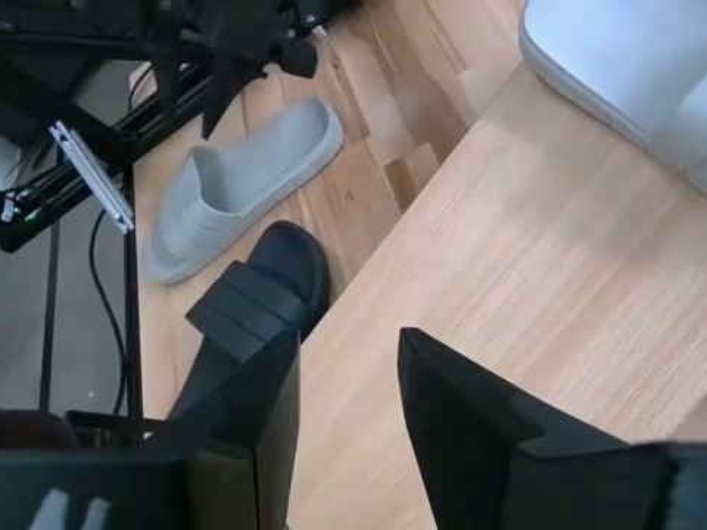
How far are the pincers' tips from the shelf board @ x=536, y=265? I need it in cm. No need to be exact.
21 centimetres

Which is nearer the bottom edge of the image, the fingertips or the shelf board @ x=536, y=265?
the fingertips

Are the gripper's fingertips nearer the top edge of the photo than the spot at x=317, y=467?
yes

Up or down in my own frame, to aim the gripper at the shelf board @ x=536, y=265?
down

